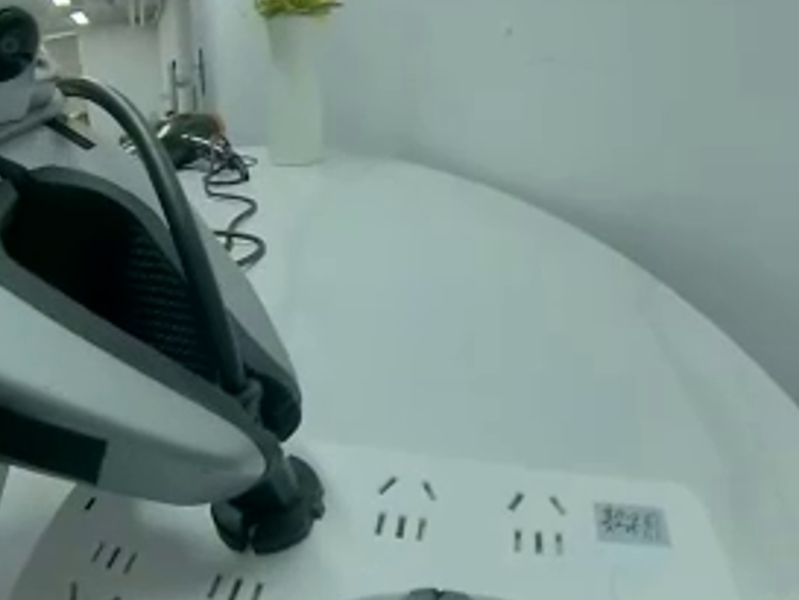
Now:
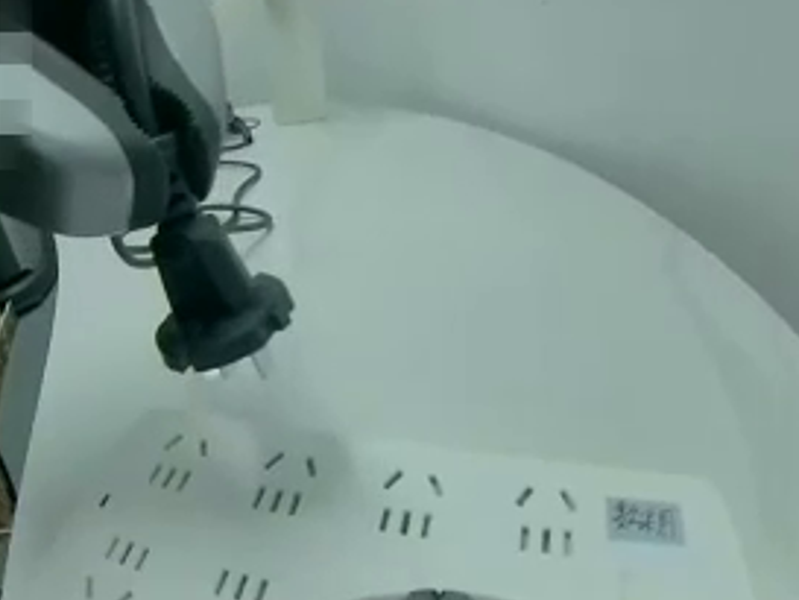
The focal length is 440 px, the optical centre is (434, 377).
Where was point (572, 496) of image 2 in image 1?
[561, 501]
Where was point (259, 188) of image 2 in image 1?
[254, 220]
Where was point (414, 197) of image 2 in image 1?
[403, 238]
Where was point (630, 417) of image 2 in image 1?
[611, 440]
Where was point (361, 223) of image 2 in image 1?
[353, 259]
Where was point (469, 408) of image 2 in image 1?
[458, 428]
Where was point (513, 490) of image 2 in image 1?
[505, 495]
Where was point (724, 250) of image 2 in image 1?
[696, 296]
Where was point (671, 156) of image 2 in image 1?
[647, 208]
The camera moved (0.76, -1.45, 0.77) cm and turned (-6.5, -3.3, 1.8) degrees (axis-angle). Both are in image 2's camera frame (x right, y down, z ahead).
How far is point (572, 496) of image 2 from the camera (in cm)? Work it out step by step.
In image 1: (561, 501)
Lens distortion: small
Without the rotation = (561, 501) rotated by (6.5, 3.3, -1.8) degrees = (589, 446)
Parallax in y = 446 - 496 = -50 px
Pixels from centre = 446 - 377 = 69 px
Depth = (focal length * move down - pixels from centre * move ahead) / parallax = (440 * (-1.45) - 69 * 0.77) / (-50) = (-638 - 53.13) / (-50) = -691.13 / (-50) = 13.8 cm
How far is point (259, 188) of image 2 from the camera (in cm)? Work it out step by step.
In image 1: (254, 220)
Lens distortion: too large to triangulate
Depth: about 43.8 cm
